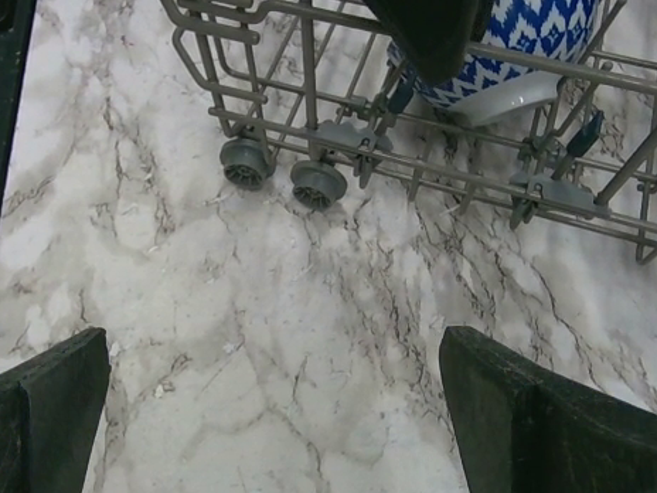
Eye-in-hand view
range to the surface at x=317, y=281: 34.0 cm
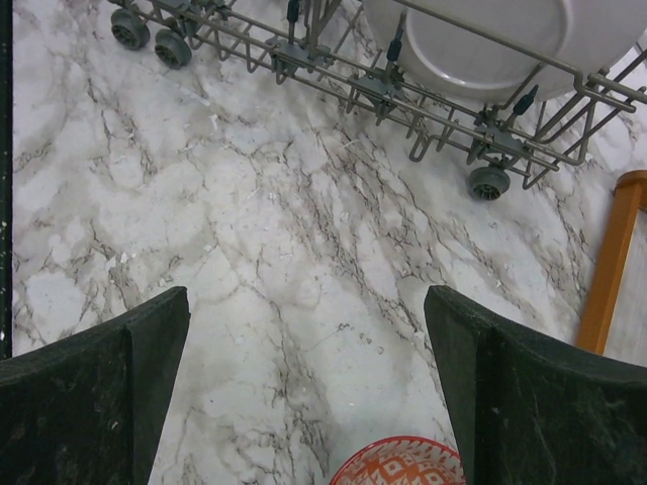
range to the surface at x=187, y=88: 39.0 cm
